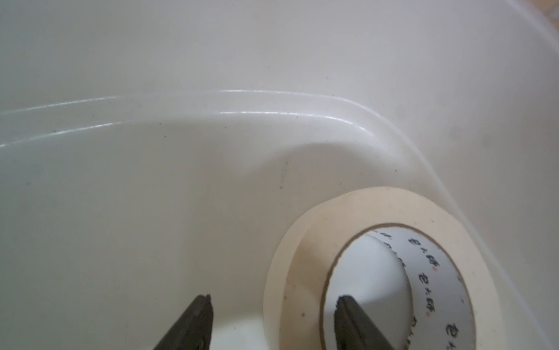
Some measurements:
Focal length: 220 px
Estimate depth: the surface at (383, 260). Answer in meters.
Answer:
roughly 0.141 meters
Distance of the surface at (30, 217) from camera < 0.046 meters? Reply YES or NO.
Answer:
NO
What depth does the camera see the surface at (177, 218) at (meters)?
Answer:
roughly 0.117 meters
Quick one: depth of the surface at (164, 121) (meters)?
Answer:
roughly 0.126 meters
